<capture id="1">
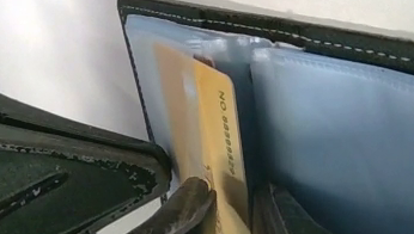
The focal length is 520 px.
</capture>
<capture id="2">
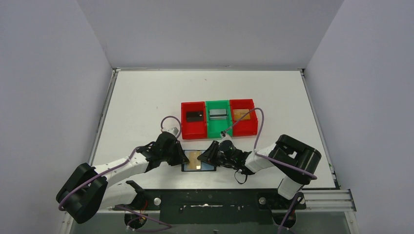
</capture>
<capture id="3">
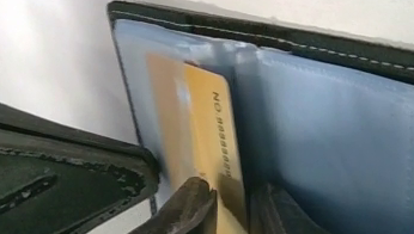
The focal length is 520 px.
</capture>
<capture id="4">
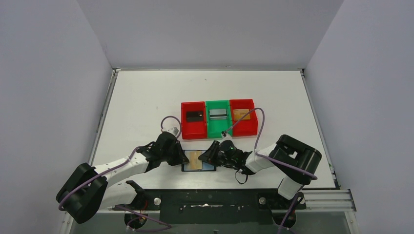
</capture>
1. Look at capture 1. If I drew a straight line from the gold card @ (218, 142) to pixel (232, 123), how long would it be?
about 11 mm
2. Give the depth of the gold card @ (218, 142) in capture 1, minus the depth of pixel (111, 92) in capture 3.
-103 mm
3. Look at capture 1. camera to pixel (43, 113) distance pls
about 202 mm
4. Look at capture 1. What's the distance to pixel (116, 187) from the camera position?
about 185 mm
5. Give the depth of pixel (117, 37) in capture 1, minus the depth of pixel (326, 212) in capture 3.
109 mm
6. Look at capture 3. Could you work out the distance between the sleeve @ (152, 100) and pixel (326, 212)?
about 85 mm
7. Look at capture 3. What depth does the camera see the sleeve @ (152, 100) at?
about 190 mm
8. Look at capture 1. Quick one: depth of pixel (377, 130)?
about 106 mm
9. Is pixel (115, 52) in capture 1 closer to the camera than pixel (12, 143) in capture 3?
no
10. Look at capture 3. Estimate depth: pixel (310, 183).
about 130 mm
